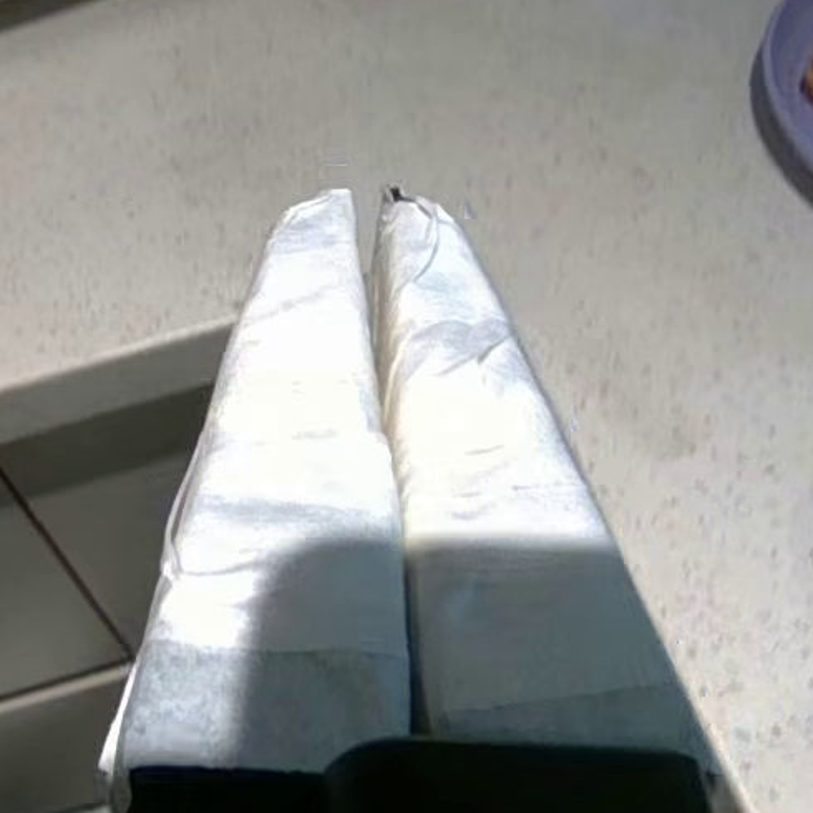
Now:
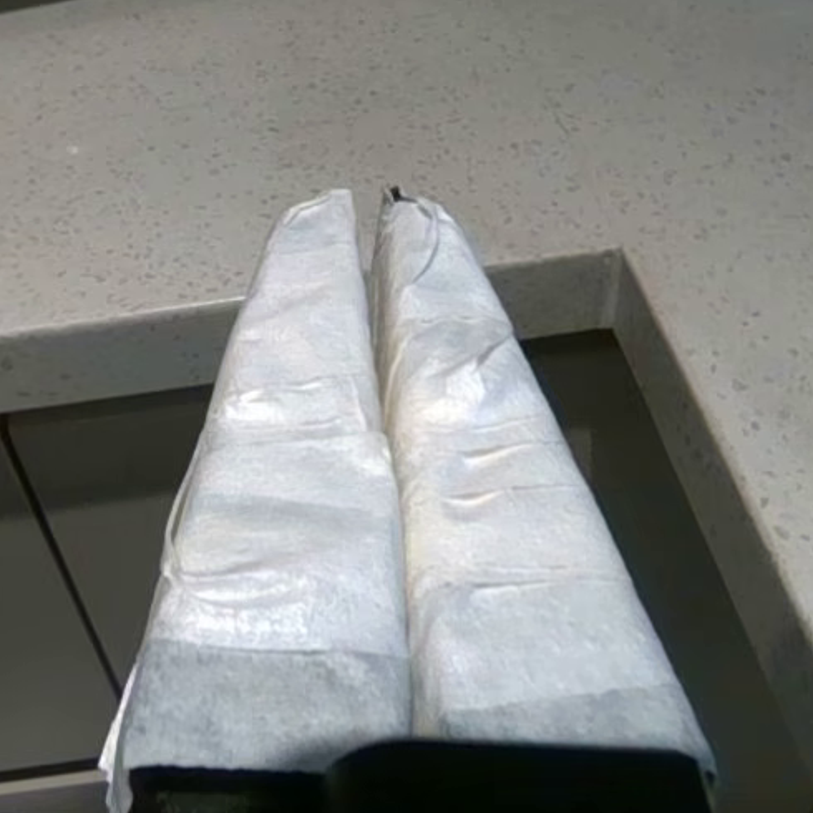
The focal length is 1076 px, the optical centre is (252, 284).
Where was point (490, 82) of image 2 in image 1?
[356, 99]
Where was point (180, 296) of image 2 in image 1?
[121, 340]
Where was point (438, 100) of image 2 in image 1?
[314, 123]
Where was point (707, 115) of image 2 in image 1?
[537, 117]
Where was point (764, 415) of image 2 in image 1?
[588, 394]
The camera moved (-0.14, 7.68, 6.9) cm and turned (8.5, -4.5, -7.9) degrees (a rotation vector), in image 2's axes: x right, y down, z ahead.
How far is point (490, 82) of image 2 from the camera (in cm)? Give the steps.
Match in image 1: (356, 99)
Lens distortion: small
Corrected for the turn = (356, 99) rotated by (-8.5, 4.5, 7.9) degrees = (454, 281)
Parallax in y = 281 - 82 = 199 px
Pixels from centre = 281 - 284 = -3 px
Depth = (focal length * move down - pixels from centre * move ahead) / parallax = (1076 * 7.68 - (-3) * 6.9) / 199 = (8263.68 - (-20.7)) / 199 = 8284.38 / 199 = 41.6 cm
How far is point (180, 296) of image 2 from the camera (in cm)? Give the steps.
Match in image 1: (121, 340)
Lens distortion: small
Corrected for the turn = (121, 340) rotated by (-8.5, 4.5, 7.9) degrees = (187, 488)
Parallax in y = 488 - 296 = 192 px
Pixels from centre = 488 - 284 = 204 px
Depth = (focal length * move down - pixels from centre * move ahead) / parallax = (1076 * 7.68 - 204 * 6.9) / 192 = (8263.68 - 1407.6) / 192 = 6856.08 / 192 = 35.7 cm
